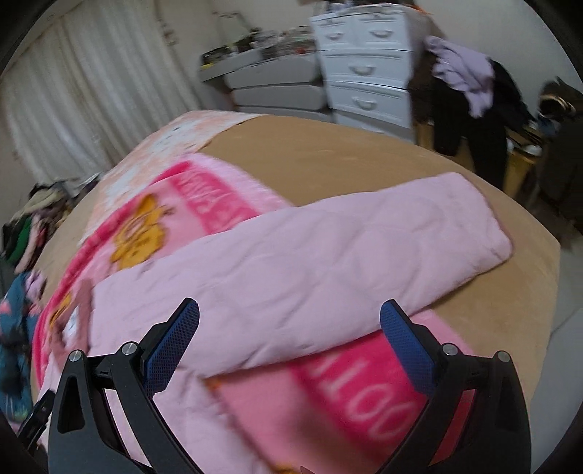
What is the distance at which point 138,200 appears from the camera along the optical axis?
0.46 m

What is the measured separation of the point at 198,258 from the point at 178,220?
0.18 m

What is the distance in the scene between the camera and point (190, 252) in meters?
0.25

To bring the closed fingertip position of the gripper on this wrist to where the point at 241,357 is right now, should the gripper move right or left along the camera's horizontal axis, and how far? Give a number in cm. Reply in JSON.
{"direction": "left", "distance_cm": 3.9}

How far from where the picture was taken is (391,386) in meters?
0.14

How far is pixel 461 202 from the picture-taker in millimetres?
200

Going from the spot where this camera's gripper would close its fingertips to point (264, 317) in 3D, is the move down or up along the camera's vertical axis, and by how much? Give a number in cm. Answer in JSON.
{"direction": "down", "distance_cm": 2.7}

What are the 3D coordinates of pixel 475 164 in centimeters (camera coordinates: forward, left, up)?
(56.2, -66.9, 27.0)

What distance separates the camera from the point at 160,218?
40.0cm

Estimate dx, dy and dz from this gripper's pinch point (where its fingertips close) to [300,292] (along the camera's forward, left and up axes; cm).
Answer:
(5.5, -0.8, -0.8)

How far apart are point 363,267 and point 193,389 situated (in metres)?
0.20

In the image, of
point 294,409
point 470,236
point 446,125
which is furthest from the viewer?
point 446,125

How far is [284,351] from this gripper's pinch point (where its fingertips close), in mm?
61

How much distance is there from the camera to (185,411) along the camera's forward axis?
0.14 m

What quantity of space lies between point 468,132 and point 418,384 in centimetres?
85.3

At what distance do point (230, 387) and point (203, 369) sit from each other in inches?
1.50

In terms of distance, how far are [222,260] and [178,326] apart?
136 millimetres

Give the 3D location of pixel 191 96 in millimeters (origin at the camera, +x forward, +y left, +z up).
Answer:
(1984, 1116, 1630)

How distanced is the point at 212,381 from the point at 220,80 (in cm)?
288.9

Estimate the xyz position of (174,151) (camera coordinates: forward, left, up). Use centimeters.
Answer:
(68.5, 41.5, 31.5)

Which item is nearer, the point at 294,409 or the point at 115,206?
the point at 294,409

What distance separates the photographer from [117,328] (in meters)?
0.20

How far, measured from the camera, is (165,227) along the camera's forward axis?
1.235 feet

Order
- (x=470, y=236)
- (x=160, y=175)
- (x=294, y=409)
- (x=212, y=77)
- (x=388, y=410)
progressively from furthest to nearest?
(x=212, y=77) > (x=160, y=175) > (x=470, y=236) > (x=294, y=409) > (x=388, y=410)

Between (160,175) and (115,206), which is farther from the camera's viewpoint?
(115,206)

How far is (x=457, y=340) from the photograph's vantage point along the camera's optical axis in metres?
0.13

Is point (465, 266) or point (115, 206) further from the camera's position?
point (115, 206)
